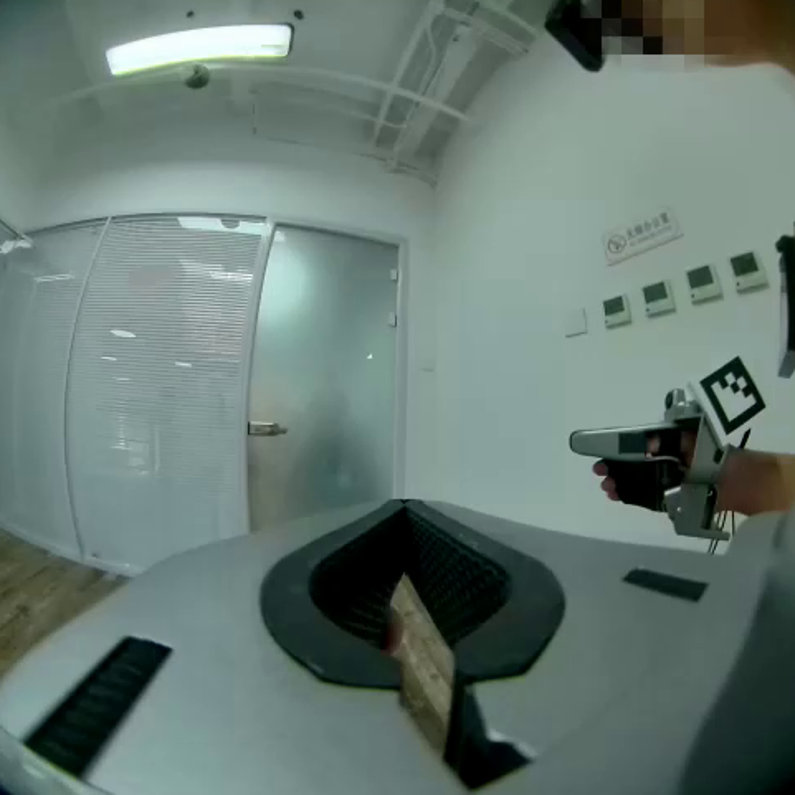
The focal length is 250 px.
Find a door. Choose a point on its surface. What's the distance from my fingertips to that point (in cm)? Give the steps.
Where the fingertips would meet: at (411, 498), depth ≈ 11.0 cm
Door: at (336, 392), depth ≈ 135.8 cm
Ahead = object depth - fingertip depth = 135.8 - 11.0 = 124.8 cm
Right of the fingertips ≈ -33.2 cm
Down from the fingertips ≈ -0.5 cm
Straight-line distance = √(ahead² + right² + down²) = √(124.8² + (-33.2)² + (-0.5)²) = 129.1 cm
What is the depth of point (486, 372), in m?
1.128
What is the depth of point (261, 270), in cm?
123.3
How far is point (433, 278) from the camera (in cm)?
154.8
